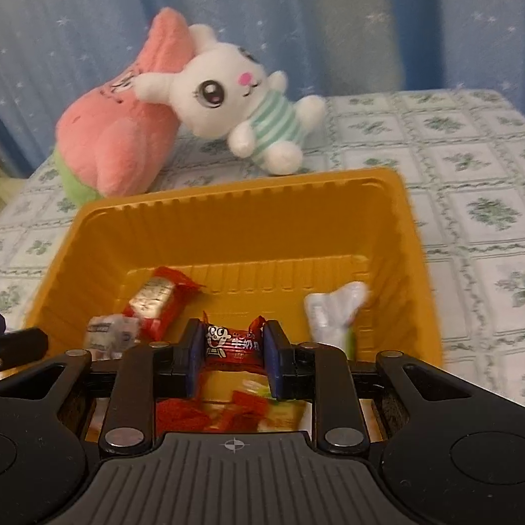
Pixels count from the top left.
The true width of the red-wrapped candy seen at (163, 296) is 3.6 cm.
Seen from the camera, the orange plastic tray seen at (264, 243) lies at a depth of 30.5 cm.
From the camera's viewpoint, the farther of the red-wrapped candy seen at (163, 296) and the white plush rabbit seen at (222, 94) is the white plush rabbit.
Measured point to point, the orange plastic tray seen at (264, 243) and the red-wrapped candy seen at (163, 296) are 9.1 cm apart.
